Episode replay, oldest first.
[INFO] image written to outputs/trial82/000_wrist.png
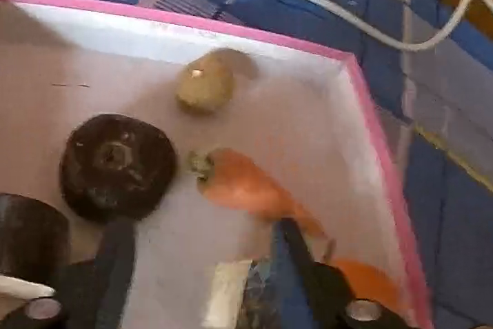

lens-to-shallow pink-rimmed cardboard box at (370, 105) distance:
20.2 centimetres
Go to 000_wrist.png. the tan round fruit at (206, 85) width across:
2.8 centimetres
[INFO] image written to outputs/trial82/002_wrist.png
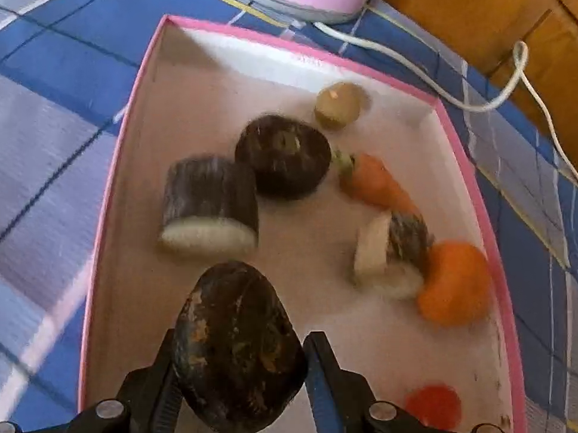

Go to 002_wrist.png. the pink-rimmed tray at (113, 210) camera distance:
12.1 centimetres
